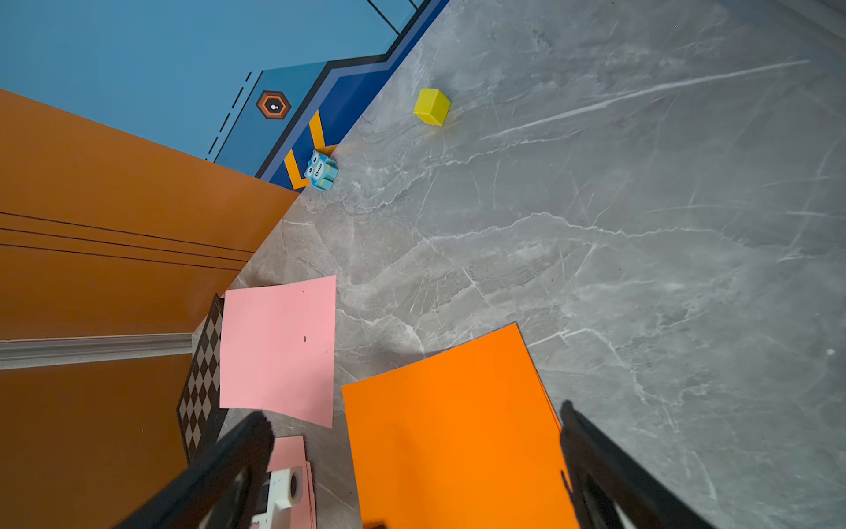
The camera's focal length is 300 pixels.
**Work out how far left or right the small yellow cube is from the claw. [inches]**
right by 0.8

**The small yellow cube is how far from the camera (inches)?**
14.0

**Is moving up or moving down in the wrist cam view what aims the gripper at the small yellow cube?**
up

